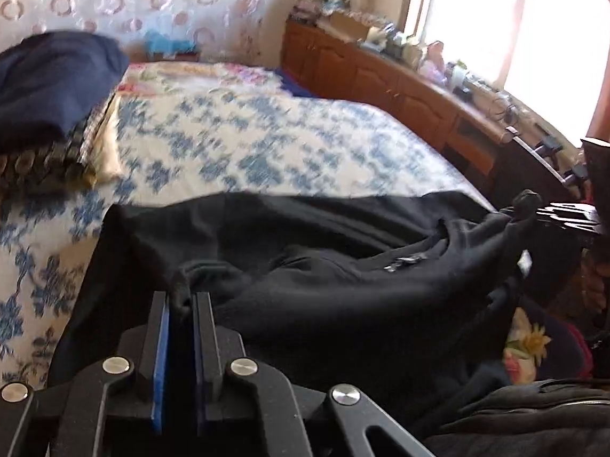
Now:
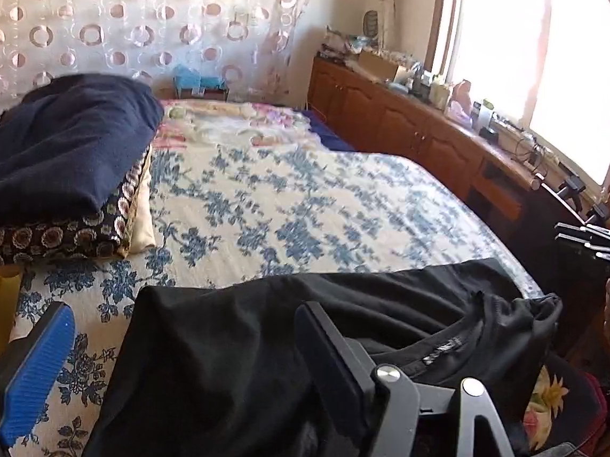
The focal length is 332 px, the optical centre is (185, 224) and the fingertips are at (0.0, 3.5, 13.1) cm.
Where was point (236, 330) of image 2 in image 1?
[195, 235]
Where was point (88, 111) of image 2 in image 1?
[57, 60]
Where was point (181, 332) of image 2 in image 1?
[144, 237]
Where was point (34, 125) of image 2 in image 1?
[7, 78]
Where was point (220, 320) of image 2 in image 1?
[179, 228]
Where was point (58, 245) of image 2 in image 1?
[31, 170]
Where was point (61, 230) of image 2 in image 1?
[32, 154]
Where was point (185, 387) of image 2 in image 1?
[149, 287]
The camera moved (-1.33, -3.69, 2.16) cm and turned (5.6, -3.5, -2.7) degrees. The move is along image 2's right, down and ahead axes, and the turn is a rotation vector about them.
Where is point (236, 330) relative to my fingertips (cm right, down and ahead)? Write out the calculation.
Match in image 1: (195, 235)
Lens distortion: too large to triangulate
Depth by eye: about 21.3 cm
Right of the camera: about 3.4 cm
Down from the camera: about 7.2 cm
Offset = (right, down, depth) - fingertips = (3.4, 7.2, 21.3) - (0.0, 3.5, 13.1) = (3.4, 3.7, 8.2) cm
Would the fingertips close on that exact spot? no
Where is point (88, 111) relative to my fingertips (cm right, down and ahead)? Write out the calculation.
Match in image 1: (57, 60)
Lens distortion: too large to triangulate
Depth by eye: about 29.0 cm
Right of the camera: about -9.1 cm
Down from the camera: about -10.6 cm
Offset = (right, down, depth) - fingertips = (-9.1, -10.6, 29.0) - (0.0, 3.5, 13.1) = (-9.1, -14.1, 15.9) cm
Would the fingertips close on that exact spot? no
